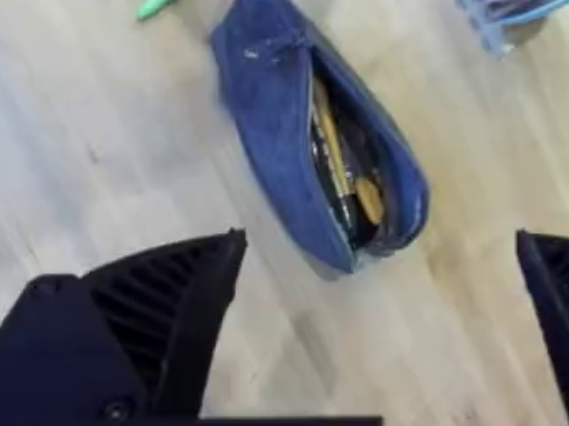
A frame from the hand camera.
the spot at (138, 5) z-depth:
0.481 metres
distance from the spot at (508, 140) to the spot at (543, 194):
0.070 metres
depth of the spot at (360, 232):
0.495 metres
the spot at (508, 140) depth from viewpoint:
0.587 metres
depth reading for the spot at (171, 168):
0.479 metres
the spot at (181, 103)/the spot at (526, 105) farther from lens:
the spot at (526, 105)
